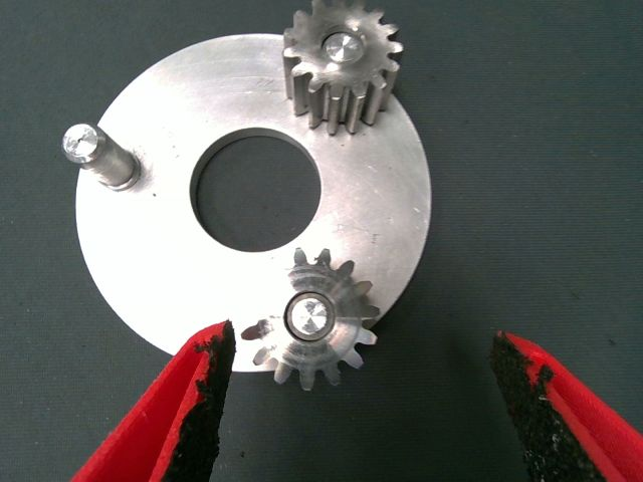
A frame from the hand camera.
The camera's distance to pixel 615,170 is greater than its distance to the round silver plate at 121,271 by 2 centimeters.
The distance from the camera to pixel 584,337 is 15 centimeters.
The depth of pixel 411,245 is 14 centimeters.
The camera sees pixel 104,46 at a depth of 16 centimeters.
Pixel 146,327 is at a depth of 14 centimeters.
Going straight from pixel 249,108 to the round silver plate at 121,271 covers 8 centimeters.
